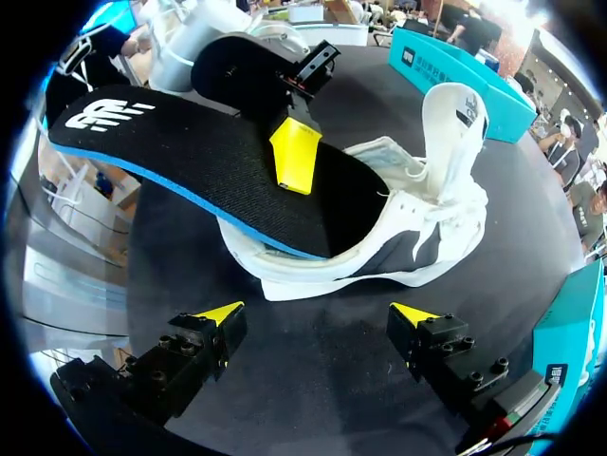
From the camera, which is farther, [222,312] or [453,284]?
[453,284]

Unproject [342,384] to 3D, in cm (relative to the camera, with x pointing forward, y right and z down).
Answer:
(16.4, 2.7, 15.7)

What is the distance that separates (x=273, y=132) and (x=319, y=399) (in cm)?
24.2

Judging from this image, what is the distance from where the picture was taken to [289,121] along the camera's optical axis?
97mm

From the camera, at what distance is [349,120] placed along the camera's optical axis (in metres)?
0.299

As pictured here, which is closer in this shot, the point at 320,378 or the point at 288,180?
the point at 288,180

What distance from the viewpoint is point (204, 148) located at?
2.89 inches

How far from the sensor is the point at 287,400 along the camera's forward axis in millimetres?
157

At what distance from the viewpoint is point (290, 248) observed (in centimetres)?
9.2

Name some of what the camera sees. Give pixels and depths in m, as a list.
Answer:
- insole [191,142]: 0.069 m
- shoe [417,229]: 0.129 m

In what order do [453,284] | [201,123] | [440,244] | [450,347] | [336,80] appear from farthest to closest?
[336,80]
[453,284]
[440,244]
[201,123]
[450,347]

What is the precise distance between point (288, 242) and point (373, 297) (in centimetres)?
14.4

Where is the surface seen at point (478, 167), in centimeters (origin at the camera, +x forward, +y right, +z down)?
(26.6, 30.1, -12.3)

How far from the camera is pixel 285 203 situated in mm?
97

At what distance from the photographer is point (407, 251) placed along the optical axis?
0.136 metres

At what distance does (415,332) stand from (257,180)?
100 millimetres

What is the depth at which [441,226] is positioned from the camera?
5.66 inches

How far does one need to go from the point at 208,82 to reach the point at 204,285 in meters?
0.214
